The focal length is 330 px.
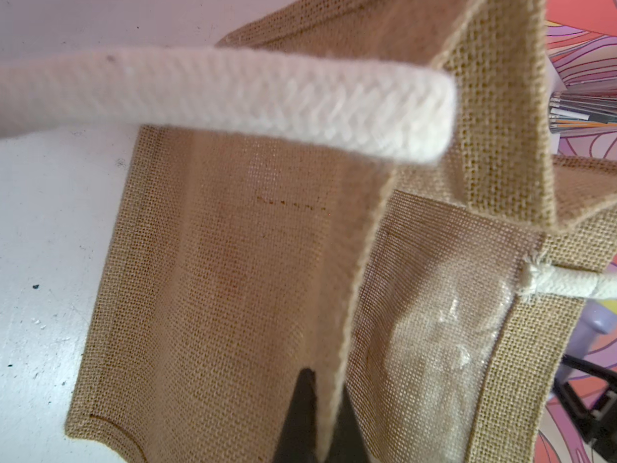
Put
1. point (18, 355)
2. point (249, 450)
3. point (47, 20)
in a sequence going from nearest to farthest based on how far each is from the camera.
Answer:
point (249, 450) < point (47, 20) < point (18, 355)

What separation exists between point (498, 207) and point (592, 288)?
0.137 metres

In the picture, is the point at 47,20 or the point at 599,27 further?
the point at 599,27

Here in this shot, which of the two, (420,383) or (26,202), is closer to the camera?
(26,202)

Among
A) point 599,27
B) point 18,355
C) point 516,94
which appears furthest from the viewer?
point 599,27

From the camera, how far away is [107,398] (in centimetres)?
22.3

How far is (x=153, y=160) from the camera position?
21.8cm

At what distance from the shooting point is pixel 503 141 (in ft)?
0.275

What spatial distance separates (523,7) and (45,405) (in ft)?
0.974

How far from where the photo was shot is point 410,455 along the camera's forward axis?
223 mm

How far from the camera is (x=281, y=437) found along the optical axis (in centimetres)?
7.3

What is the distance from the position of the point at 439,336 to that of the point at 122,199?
0.745 ft

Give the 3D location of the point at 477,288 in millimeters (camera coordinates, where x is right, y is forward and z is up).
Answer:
(109, 216, -33)

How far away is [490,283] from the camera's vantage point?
0.211m

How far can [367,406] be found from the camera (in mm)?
244

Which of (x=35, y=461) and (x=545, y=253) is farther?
(x=35, y=461)

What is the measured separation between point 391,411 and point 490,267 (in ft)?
0.368

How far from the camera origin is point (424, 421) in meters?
0.224

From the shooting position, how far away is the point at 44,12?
183 mm

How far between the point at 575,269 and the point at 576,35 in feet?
2.178

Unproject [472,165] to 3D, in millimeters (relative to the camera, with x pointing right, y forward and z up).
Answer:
(47, 93, 18)

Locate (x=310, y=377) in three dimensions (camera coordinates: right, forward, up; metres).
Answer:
(0.001, 0.089, -0.035)

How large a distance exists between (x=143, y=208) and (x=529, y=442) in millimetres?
272
